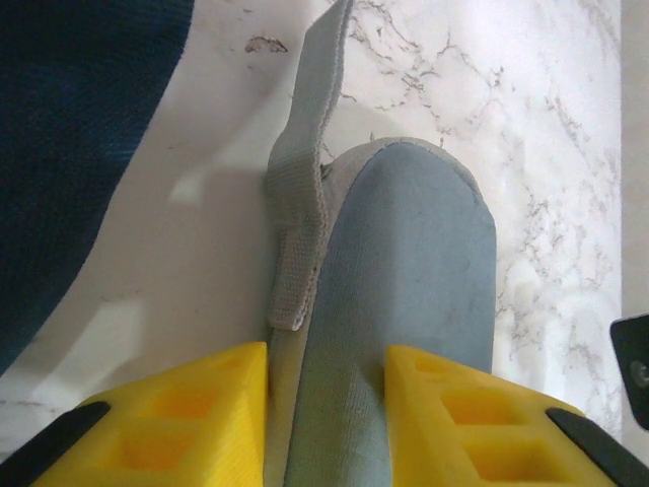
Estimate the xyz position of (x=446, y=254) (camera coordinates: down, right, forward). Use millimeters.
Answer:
(4, 38, 123)

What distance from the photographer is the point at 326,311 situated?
9.5 centimetres

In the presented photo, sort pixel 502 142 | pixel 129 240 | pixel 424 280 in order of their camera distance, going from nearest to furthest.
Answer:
1. pixel 129 240
2. pixel 424 280
3. pixel 502 142

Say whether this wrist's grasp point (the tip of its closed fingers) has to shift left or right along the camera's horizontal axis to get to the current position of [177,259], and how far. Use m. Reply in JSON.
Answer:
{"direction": "left", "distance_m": 0.035}

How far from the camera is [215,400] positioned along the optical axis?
67 millimetres

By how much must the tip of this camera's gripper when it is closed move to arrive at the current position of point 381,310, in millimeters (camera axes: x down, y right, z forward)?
(-12, 14, 4)

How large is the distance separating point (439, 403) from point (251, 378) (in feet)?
0.11

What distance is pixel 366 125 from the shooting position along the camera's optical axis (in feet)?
0.46

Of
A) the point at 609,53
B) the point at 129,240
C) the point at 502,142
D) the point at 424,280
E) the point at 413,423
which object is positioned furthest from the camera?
the point at 609,53

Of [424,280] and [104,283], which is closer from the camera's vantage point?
[104,283]

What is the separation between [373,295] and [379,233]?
0.02m

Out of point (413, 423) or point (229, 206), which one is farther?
point (229, 206)

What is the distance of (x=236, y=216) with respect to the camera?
105 mm

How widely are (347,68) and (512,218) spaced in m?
0.14

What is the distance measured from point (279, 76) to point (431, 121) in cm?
7.9

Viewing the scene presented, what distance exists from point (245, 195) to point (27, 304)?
5.4 cm

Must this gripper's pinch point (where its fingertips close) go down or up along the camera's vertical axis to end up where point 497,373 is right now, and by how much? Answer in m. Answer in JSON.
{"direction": "down", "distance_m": 0.039}

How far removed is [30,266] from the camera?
69 mm

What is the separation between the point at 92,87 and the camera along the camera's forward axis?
7.6cm

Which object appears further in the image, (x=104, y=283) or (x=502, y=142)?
(x=502, y=142)

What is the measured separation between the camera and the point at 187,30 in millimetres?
91

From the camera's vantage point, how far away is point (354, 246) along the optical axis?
9.9 cm

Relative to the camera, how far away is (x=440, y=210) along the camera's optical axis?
12.3 centimetres

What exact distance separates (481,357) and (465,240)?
0.127 ft

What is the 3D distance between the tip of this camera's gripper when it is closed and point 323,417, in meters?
0.01

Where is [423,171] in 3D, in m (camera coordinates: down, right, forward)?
(-0.021, 0.030, 0.119)

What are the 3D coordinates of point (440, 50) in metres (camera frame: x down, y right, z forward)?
(-0.084, 0.051, 0.173)
